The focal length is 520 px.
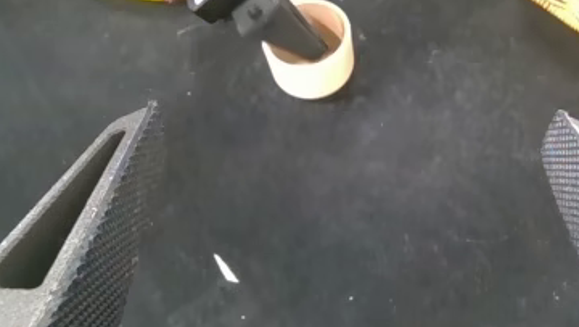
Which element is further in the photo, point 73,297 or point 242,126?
point 242,126

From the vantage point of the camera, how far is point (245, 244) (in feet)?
1.023

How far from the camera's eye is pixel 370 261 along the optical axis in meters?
0.293

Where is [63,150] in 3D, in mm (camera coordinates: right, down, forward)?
(-155, -9, 365)

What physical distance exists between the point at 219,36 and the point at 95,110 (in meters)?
0.102

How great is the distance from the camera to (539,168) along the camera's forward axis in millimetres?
296

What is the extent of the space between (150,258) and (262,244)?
7.0 cm

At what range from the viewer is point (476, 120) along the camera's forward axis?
1.033ft

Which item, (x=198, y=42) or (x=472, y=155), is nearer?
(x=472, y=155)

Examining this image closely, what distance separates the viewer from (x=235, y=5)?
0.281 m

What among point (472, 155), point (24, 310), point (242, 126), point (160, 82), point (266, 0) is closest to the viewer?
point (24, 310)

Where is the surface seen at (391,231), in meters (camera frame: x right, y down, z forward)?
(0.058, 0.039, 0.297)

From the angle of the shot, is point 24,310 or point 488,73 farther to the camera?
point 488,73

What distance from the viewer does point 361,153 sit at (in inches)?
12.63

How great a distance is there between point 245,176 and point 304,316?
94 millimetres

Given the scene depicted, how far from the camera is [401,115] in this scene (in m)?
0.326

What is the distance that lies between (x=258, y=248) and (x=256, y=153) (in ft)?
0.203

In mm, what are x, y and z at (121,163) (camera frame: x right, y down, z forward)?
(-34, 0, 107)

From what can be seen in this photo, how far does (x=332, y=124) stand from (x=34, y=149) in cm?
20.8

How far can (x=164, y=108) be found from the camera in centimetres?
36.4

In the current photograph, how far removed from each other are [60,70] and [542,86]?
33.9cm

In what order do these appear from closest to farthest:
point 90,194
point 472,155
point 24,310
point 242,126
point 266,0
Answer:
point 24,310
point 90,194
point 266,0
point 472,155
point 242,126

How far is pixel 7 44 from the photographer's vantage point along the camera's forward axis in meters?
0.417
